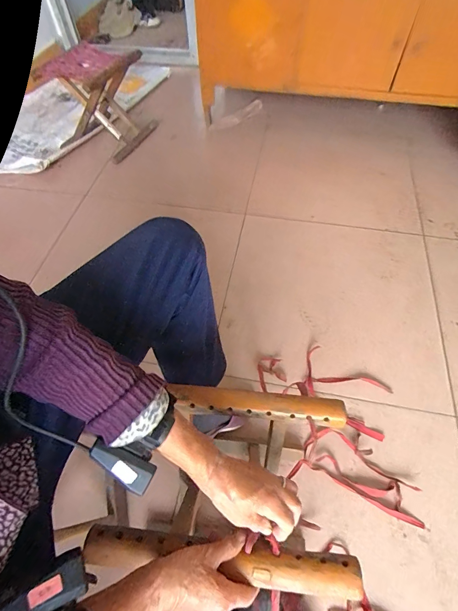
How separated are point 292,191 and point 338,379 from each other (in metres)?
0.72

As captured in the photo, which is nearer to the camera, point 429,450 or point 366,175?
point 429,450

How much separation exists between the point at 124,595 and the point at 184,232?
0.42 meters

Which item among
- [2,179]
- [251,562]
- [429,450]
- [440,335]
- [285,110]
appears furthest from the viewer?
[285,110]

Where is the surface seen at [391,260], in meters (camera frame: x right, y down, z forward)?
(0.509, -0.141, 1.034)

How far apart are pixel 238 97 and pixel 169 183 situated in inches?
24.99

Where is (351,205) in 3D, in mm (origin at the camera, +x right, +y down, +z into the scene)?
(425, -348, 1151)

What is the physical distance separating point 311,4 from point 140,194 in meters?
0.84

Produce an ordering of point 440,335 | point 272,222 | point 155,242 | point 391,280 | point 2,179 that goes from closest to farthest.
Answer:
point 155,242
point 440,335
point 391,280
point 272,222
point 2,179

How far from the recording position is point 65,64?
118.2cm

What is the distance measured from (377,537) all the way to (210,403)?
48.2cm

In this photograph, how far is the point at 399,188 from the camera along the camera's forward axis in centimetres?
119.6

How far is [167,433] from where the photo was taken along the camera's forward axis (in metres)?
0.35

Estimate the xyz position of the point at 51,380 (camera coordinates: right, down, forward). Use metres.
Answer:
(-0.164, 0.069, 0.305)

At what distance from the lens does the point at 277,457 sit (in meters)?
0.49

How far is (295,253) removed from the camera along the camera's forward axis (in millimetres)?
1023

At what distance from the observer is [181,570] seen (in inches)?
12.82

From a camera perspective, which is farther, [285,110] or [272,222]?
[285,110]

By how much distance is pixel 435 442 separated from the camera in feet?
2.45

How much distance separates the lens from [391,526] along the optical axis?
659mm

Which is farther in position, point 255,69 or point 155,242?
point 255,69

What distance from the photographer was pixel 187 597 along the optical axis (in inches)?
12.46

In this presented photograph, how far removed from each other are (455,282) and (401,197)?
36.3cm
